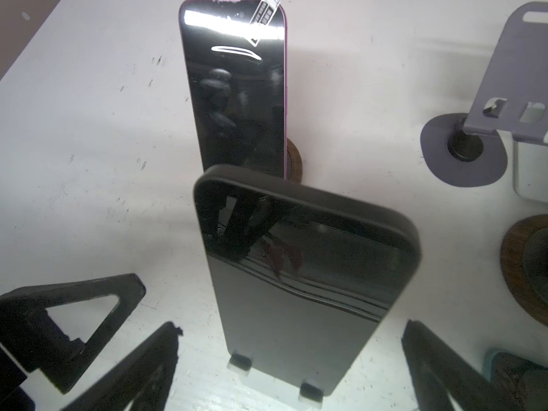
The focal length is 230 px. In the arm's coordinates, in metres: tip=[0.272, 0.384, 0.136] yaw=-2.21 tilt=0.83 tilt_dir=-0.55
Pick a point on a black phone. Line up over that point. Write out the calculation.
Black phone: pixel (304, 283)
Where the gripper would land: (296, 330)
Error right in the picture ≈ 0.005 m
Error up in the picture ≈ 0.018 m
Picture right, in the arm's axes = (cos(yaw), sin(yaw)) = (cos(-2.21), sin(-2.21)) = (-0.597, -0.803)
Picture up, in the arm's axes = (-sin(yaw), cos(yaw)) = (0.803, -0.597)
Move = error right × picture right + error up × picture up = 0.005 × (-0.597, -0.803) + 0.018 × (0.803, -0.597) = (0.011, -0.015) m
Target = tip + move = (0.272, 0.384) + (0.011, -0.015) = (0.283, 0.369) m
Distance to move = √(0.011² + (-0.015)²) = 0.019 m
Lined up before moving (within 0.02 m)? 0.019 < 0.02, so yes
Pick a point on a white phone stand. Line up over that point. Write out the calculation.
White phone stand: pixel (239, 366)
Where the gripper would land: (296, 330)
Error right in the picture ≈ -0.044 m
Error up in the picture ≈ -0.029 m
Picture right, in the arm's axes = (cos(yaw), sin(yaw)) = (cos(-2.21), sin(-2.21)) = (-0.597, -0.803)
Picture up, in the arm's axes = (-sin(yaw), cos(yaw)) = (0.803, -0.597)
Move = error right × picture right + error up × picture up = -0.044 × (-0.597, -0.803) + (-0.029) × (0.803, -0.597) = (0.003, 0.053) m
Target = tip + move = (0.272, 0.384) + (0.003, 0.053) = (0.275, 0.437) m
Distance to move = √(0.003² + 0.053²) = 0.053 m
Lined up before moving (within 0.02 m)? 0.053 ≥ 0.02, so no
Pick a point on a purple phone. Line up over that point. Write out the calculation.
Purple phone: pixel (239, 97)
Where the gripper would land: (296, 330)
Error right in the picture ≈ -0.043 m
Error up in the picture ≈ 0.138 m
Picture right, in the arm's axes = (cos(yaw), sin(yaw)) = (cos(-2.21), sin(-2.21)) = (-0.597, -0.803)
Picture up, in the arm's axes = (-sin(yaw), cos(yaw)) = (0.803, -0.597)
Move = error right × picture right + error up × picture up = -0.043 × (-0.597, -0.803) + 0.138 × (0.803, -0.597) = (0.136, -0.048) m
Target = tip + move = (0.272, 0.384) + (0.136, -0.048) = (0.408, 0.336) m
Distance to move = √(0.136² + (-0.048)²) = 0.144 m
Lined up before moving (within 0.02 m)? 0.144 ≥ 0.02, so no
